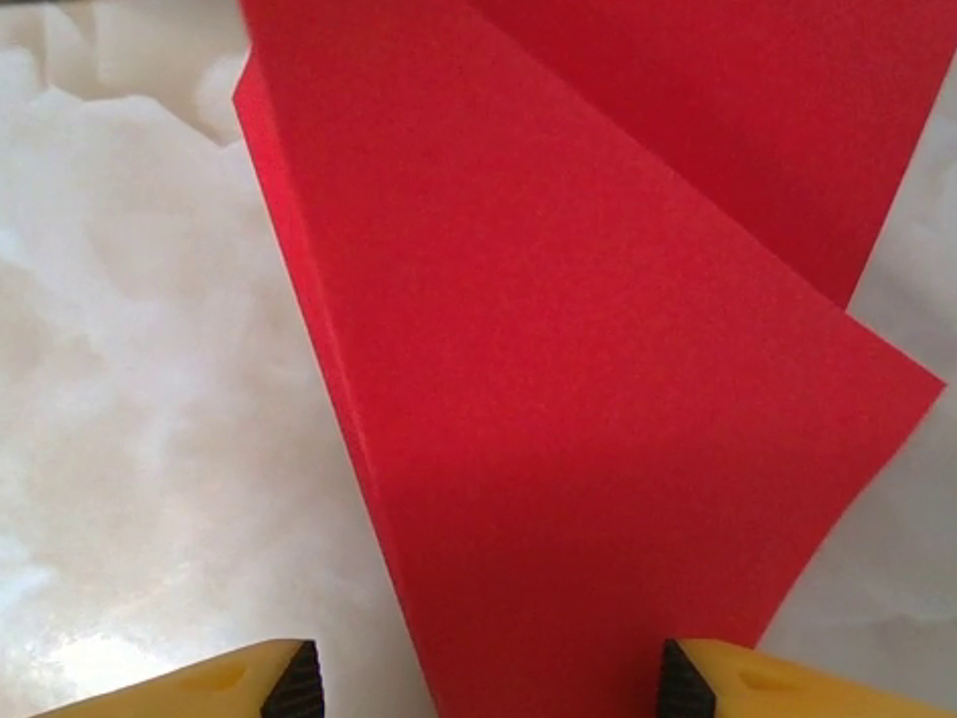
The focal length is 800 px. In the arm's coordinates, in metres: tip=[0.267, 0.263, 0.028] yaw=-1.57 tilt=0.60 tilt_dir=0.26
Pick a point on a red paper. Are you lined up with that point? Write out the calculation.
Red paper: at (615, 420)
Going straight down, the gripper lands at: (501, 665)
Error right in the picture ≈ 0.015 m
Error up in the picture ≈ 0.030 m
Picture right, in the arm's axes = (cos(yaw), sin(yaw)) = (cos(-1.57), sin(-1.57)) = (0.001, -1.000)
Picture up, in the arm's axes = (-sin(yaw), cos(yaw)) = (1.000, 0.001)
Move = error right · picture right + error up · picture up = 0.015 · (0.001, -1.000) + 0.030 · (1.000, 0.001) = (0.030, -0.015) m
Target = tip + move = (0.267, 0.263) + (0.030, -0.015) = (0.297, 0.248) m
Distance to move = √(0.030² + (-0.015)²) = 0.034 m
Lined up (within 0.02 m)? 0.034 ≥ 0.02, so no
